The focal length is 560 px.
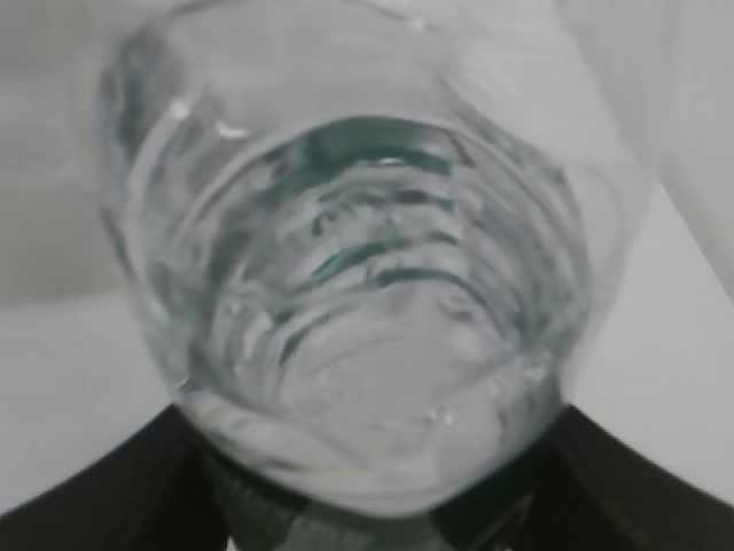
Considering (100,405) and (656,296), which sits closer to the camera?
(100,405)

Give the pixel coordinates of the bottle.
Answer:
[357, 264]

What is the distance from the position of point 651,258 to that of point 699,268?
43 millimetres

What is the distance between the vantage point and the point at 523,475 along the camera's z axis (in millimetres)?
93

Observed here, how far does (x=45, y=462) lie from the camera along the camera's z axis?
17.8 cm

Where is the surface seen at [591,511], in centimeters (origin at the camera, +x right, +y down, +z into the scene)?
(2.7, 3.1, 6.8)

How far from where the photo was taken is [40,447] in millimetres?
179

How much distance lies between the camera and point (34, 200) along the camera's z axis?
21.3 centimetres

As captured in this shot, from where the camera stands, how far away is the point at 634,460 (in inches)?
3.10

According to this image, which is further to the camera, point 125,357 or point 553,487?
point 125,357

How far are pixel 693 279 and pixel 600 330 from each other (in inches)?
4.01

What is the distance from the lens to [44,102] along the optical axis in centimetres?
23.2

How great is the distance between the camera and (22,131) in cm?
22.2

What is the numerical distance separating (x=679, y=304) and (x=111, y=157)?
0.320 meters

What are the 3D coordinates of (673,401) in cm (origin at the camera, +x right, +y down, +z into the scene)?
(16.3, 7.8, 30.4)

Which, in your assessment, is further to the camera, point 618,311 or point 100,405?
point 618,311

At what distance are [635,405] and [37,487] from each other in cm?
26.7

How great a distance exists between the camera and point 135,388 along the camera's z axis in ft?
0.652
